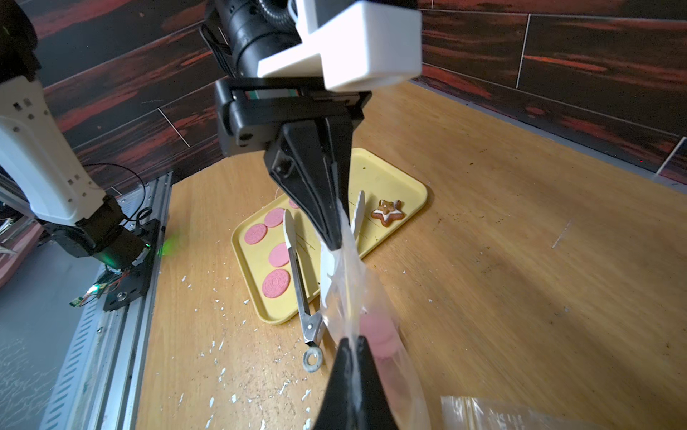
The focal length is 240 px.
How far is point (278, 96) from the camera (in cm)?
13.9
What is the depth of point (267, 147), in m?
0.165
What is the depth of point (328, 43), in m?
0.093
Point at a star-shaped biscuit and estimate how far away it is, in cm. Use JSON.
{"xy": [387, 212], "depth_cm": 37.3}
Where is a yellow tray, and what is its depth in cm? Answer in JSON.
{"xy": [378, 178], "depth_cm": 45.0}
